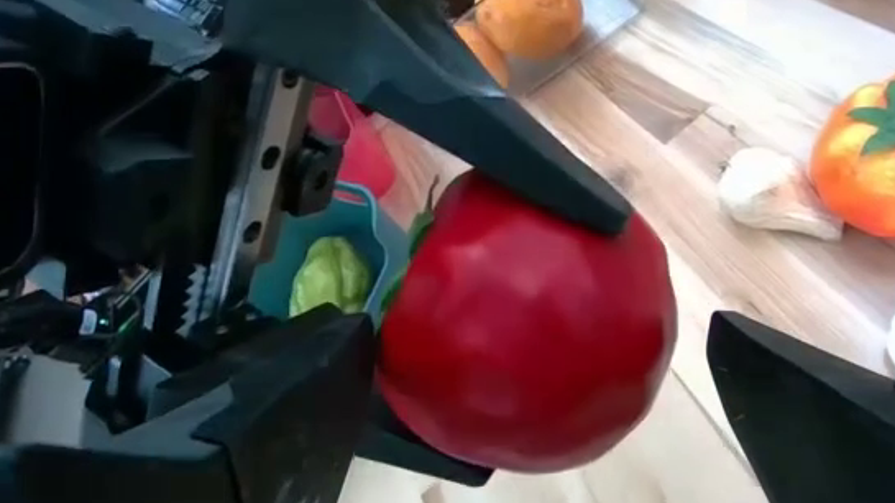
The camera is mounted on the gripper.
(1) Tell me whether the tomato at pixel (526, 334) is above or below the gripper axis in the wrist view, and how far.
Solution: Up: 9 mm.
(2) Which way, and how far, should the hand shift sideways to be centered on the tomato at pixel (526, 334)?
Solution: Left: 5 mm.
(3) How far does the camera sit from the tomato at pixel (526, 334)?
Solution: About 93 mm.
